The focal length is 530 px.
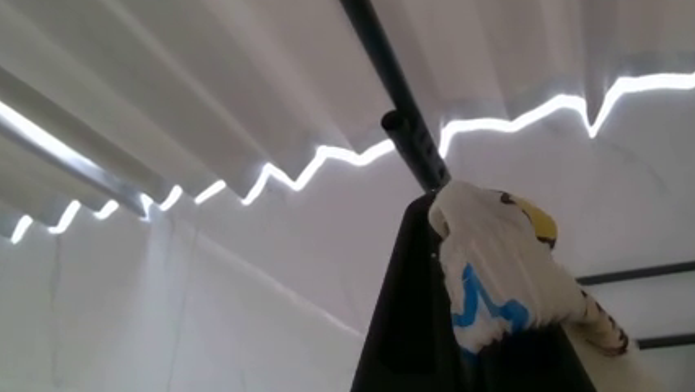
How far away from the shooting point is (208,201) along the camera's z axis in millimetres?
1575

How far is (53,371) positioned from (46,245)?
432mm

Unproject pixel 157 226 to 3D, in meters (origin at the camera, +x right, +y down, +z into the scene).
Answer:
(-0.550, 0.091, 1.618)

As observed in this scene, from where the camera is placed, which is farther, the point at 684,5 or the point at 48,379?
the point at 48,379

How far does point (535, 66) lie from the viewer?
3.767 feet

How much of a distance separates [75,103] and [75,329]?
0.671 meters

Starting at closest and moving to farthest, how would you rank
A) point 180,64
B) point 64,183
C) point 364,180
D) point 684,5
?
1. point 684,5
2. point 180,64
3. point 364,180
4. point 64,183

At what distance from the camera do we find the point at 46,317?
64.20 inches

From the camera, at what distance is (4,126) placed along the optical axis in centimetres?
138.2

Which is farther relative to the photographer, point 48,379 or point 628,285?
point 48,379

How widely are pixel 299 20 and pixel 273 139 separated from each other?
40.8 cm

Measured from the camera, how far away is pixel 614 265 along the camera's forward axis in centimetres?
104.8

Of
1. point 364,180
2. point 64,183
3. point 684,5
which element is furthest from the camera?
point 64,183

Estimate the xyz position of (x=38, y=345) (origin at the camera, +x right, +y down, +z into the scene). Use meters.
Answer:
(-0.881, 0.432, 1.594)

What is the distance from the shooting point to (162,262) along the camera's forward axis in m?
1.549

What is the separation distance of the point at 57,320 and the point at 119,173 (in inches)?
18.61

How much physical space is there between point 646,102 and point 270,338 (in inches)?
41.46

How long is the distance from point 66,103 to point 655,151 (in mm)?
1331

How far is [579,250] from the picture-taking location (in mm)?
1092

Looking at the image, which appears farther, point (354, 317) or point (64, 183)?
point (64, 183)

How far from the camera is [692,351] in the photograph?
91.7 cm

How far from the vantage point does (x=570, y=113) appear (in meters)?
1.230

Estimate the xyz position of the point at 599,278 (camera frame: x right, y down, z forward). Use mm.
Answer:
(525, 171, 1046)
